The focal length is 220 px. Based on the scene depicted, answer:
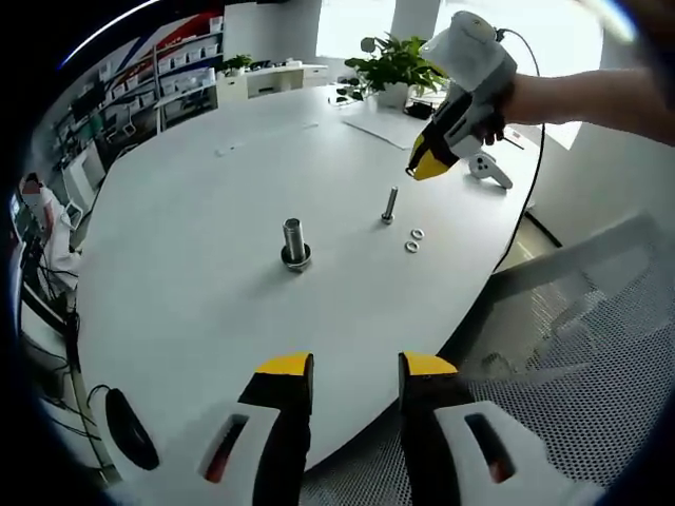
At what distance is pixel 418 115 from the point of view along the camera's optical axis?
0.74 m

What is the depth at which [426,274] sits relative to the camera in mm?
283

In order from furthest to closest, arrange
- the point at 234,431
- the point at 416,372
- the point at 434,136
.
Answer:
the point at 434,136, the point at 416,372, the point at 234,431

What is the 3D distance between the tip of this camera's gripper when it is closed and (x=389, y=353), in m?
0.11

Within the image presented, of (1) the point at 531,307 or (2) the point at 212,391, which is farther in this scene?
(1) the point at 531,307

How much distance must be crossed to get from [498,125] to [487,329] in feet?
0.81

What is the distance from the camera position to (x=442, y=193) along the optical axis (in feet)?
1.33

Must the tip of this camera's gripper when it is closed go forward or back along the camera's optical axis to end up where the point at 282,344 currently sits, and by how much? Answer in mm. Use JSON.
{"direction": "forward", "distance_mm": 86}

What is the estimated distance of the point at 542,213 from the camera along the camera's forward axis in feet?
5.75

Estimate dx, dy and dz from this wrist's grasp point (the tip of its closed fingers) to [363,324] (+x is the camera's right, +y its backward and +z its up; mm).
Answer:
(14, -110, -23)

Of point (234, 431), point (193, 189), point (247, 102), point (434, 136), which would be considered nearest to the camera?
point (234, 431)

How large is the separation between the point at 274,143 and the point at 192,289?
1.307ft

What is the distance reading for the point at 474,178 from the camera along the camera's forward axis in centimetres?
47.5

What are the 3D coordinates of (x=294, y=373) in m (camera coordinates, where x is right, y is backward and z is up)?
(-0.025, -0.084, -0.050)

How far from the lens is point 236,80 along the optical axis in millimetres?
1828

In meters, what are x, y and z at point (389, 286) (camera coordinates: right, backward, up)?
(0.045, -0.267, -0.036)

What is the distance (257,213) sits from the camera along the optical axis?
31.9 cm

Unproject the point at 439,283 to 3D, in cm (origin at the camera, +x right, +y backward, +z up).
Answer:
(11.3, -27.6, -3.5)

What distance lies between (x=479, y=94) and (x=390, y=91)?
825 mm

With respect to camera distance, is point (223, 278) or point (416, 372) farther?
point (223, 278)

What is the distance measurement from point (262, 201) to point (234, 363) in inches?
9.84

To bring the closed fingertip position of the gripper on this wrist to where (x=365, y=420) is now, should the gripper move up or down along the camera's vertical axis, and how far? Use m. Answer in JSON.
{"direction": "down", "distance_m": 0.106}

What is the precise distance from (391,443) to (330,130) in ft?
2.18

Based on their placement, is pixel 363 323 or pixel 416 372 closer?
pixel 416 372

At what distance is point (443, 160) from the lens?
0.21m

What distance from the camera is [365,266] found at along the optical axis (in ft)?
0.92

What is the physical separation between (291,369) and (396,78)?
3.139ft
